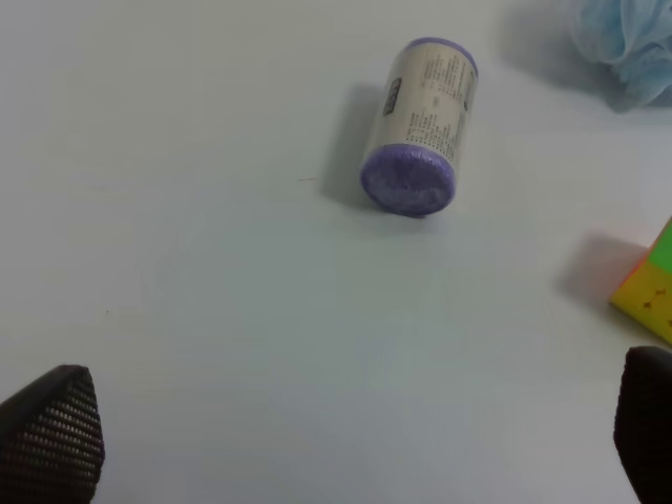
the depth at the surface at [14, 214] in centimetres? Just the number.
42.9
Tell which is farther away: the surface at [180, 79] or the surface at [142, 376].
surface at [180, 79]
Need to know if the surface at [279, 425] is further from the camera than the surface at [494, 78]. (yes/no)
no
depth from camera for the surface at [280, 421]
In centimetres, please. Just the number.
36.0
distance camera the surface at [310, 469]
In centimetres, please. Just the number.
34.6
